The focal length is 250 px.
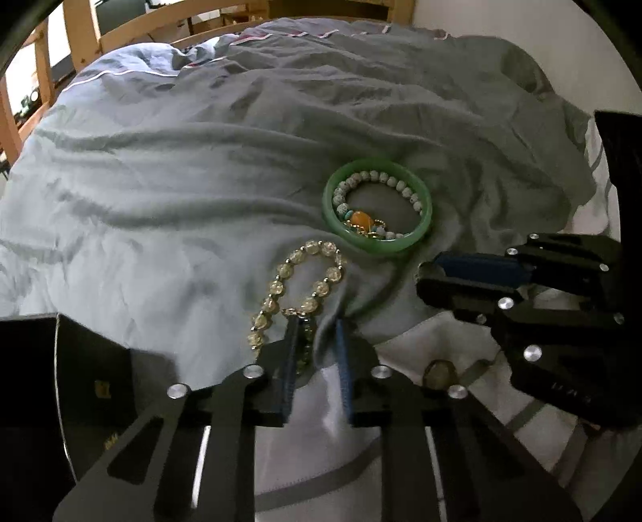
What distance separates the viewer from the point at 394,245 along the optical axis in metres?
0.143

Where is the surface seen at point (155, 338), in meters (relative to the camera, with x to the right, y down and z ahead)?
(-0.093, 0.040, 0.114)

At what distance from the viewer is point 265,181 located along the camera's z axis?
0.512 feet

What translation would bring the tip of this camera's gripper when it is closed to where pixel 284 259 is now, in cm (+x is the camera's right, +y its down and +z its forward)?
(-1.9, -3.9, 0.8)

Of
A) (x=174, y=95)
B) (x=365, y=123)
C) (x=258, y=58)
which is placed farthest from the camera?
(x=258, y=58)

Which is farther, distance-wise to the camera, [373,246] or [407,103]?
[407,103]

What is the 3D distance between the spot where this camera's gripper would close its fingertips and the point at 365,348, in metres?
0.038

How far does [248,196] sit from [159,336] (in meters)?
0.101

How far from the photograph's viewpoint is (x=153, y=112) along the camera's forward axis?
0.198 meters

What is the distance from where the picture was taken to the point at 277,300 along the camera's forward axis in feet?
0.426

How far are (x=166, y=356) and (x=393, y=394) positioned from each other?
0.115m

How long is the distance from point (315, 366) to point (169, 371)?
80 mm

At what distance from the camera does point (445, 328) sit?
12.1cm

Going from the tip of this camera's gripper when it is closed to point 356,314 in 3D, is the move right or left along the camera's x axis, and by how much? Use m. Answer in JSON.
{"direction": "right", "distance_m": 0.020}

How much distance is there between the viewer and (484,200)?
15.8cm

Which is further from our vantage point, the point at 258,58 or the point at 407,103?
the point at 258,58

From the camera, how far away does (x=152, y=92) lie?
0.221 meters

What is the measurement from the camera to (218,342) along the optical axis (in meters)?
0.118

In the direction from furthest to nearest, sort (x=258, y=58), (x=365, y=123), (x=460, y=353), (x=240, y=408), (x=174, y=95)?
(x=258, y=58)
(x=174, y=95)
(x=365, y=123)
(x=460, y=353)
(x=240, y=408)

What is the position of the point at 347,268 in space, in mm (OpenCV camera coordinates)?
(16, 1, 135)

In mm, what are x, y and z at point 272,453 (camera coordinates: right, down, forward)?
(-21, 84, 87)

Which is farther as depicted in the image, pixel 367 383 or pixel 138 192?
pixel 138 192

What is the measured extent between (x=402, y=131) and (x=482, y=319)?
6.07 inches

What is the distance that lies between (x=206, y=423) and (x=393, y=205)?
0.539 feet

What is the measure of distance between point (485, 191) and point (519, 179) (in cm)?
3.5

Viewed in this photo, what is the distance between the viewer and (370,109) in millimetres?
182

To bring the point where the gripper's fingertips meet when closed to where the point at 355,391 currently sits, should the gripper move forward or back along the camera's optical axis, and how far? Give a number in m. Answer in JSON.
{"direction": "back", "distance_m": 0.056}
